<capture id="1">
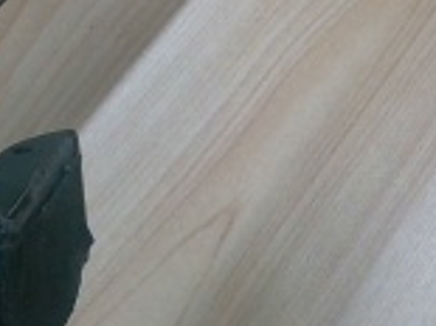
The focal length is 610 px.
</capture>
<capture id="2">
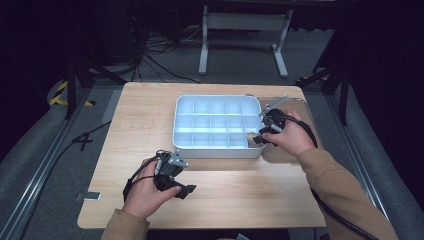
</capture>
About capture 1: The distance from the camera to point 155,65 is 188 millimetres.
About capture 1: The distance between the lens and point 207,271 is 170 millimetres.
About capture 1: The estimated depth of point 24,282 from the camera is 76 millimetres.
